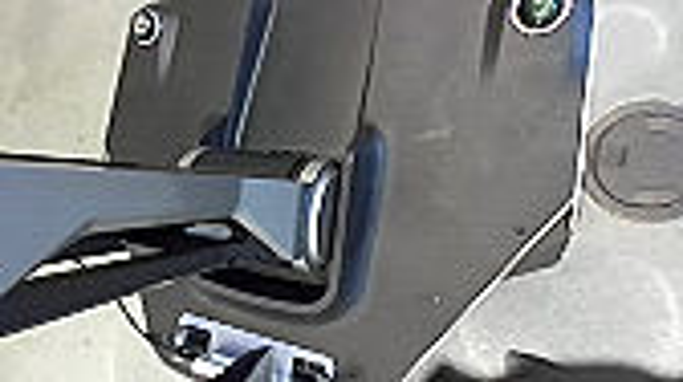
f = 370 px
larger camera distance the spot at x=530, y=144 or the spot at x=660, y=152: the spot at x=660, y=152
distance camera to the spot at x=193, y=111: 523 mm
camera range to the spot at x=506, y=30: 393 mm
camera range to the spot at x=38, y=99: 1038 mm
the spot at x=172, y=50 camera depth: 555 mm
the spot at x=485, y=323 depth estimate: 658 mm
